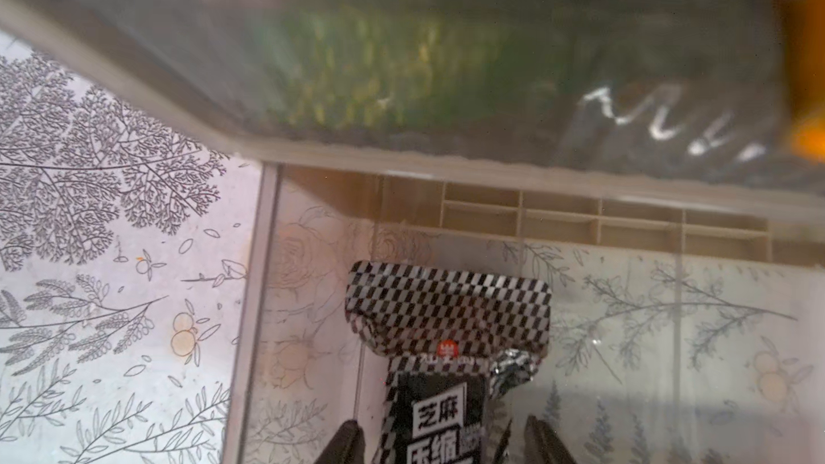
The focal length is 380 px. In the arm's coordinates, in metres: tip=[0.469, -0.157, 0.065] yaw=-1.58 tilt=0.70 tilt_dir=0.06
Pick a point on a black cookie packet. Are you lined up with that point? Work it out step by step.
Black cookie packet: pixel (435, 449)
Where the gripper would land if lowered straight down: (451, 419)
Gap right in the image ≈ -0.005 m
Gap up in the image ≈ -0.007 m
Image right, in the arm's axes = (cos(yaw), sin(yaw)) = (cos(-1.58), sin(-1.58)) = (-0.009, -1.000)
Image up, in the arm's axes = (-sin(yaw), cos(yaw)) = (1.000, -0.009)
Move = gap right × image right + gap up × image up = -0.005 × (-0.009, -1.000) + (-0.007) × (1.000, -0.009) = (-0.007, 0.005) m
Goal = tip + move = (0.469, -0.157) + (-0.007, 0.005) = (0.462, -0.152) m
Distance to move = √((-0.007)² + 0.005²) = 0.009 m
Lined up (within 0.02 m)? 0.009 < 0.02, so yes
